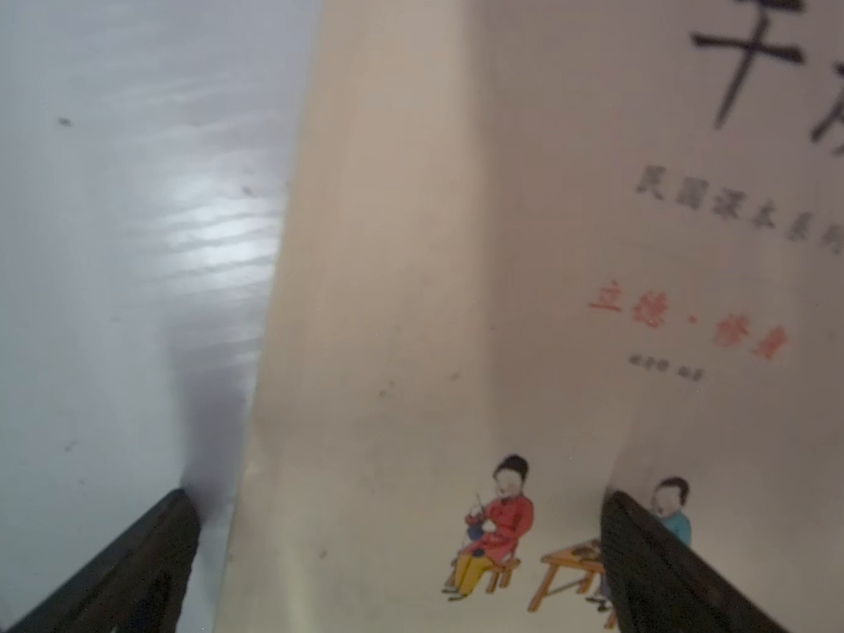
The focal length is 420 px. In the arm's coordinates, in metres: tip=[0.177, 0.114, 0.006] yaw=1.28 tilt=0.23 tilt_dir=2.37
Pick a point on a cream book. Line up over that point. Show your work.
Cream book: pixel (640, 254)
Spot straight below the gripper: (400, 507)
Offset right in the image ~ 0.041 m
Offset up in the image ~ 0.057 m
Image right, in the arm's axes = (cos(yaw), sin(yaw)) = (cos(1.28), sin(1.28)) = (0.287, 0.958)
Image up, in the arm's axes = (-sin(yaw), cos(yaw)) = (-0.958, 0.287)
Move = offset right * image right + offset up * image up = 0.041 * (0.287, 0.958) + 0.057 * (-0.958, 0.287) = (-0.043, 0.056) m
Goal = tip + move = (0.177, 0.114) + (-0.043, 0.056) = (0.134, 0.170) m
Length of the move = sqrt((-0.043)**2 + 0.056**2) = 0.071 m
Already lined up (within 0.02 m)? 0.071 >= 0.02, so no
